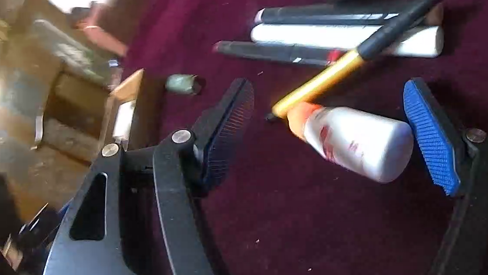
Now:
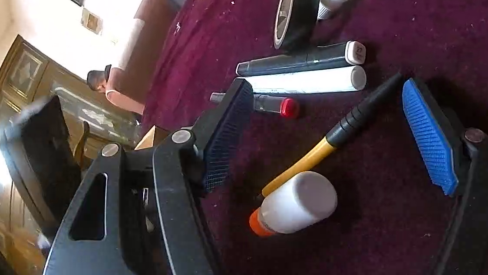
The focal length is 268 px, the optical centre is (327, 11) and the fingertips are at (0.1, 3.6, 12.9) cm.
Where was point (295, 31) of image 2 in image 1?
out of view
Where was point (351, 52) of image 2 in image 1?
[434, 11]
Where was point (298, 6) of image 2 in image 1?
out of view
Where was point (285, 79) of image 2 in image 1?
[330, 33]
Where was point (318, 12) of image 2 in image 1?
out of view
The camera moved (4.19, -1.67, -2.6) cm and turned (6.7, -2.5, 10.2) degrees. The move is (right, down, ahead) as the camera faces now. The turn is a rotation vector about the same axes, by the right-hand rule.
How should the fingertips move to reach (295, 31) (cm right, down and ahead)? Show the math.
Same point in image 1: out of view, so can't triangulate
Depth ≈ 17.0 cm
Right of the camera = (x - centre x) × depth / focal length = (295 - 327) × 17.0 / 268 = -2.0 cm
Down from the camera = (y - centre y) × depth / focal length = (31 - 11) × 17.0 / 268 = 1.3 cm
Offset = (right, down, depth) - fingertips = (-2.0, 1.3, 17.0) - (0.1, 3.6, 12.9) = (-2.1, -2.3, 4.1) cm
If I closed now, would that point be between the fingertips? no
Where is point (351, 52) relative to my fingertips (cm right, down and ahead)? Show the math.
Same point in image 1: (434, 11)
Lens distortion: small
Without the rotation = (434, 11) rotated by (-6.7, 2.5, -10.2) degrees = (449, 22)
Shift in x = 449 - 351 = 98 px
Pixels from centre = 449 - 327 = 122 px
Depth = (focal length × move right - pixels from centre × move ahead) / shift = (268 × 4.19 - 122 × (-2.6)) / 98 = (1122.92 - (-317.2)) / 98 = 1440.12 / 98 = 14.7 cm
Right of the camera = (x - centre x) × depth / focal length = (351 - 327) × 14.7 / 268 = 1.3 cm
Down from the camera = (y - centre y) × depth / focal length = (52 - 11) × 14.7 / 268 = 2.2 cm
Offset = (right, down, depth) - fingertips = (1.3, 2.2, 14.7) - (0.1, 3.6, 12.9) = (1.2, -1.4, 1.8) cm
If I closed now, would that point be between the fingertips? no
